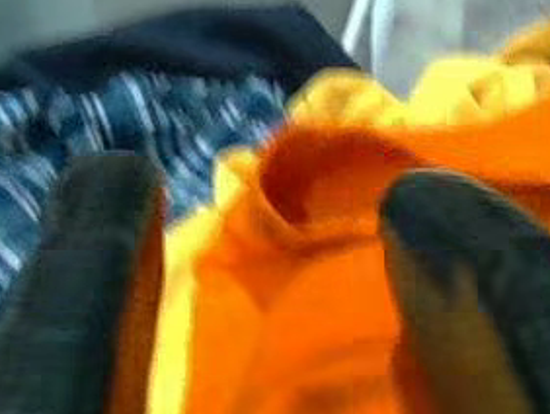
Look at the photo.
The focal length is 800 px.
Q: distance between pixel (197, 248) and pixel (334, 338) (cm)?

about 8.2 cm

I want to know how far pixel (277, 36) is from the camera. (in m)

about 0.288 m

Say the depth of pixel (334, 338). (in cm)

about 13.4 cm

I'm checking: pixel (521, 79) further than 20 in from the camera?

no

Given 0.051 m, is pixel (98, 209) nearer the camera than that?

no

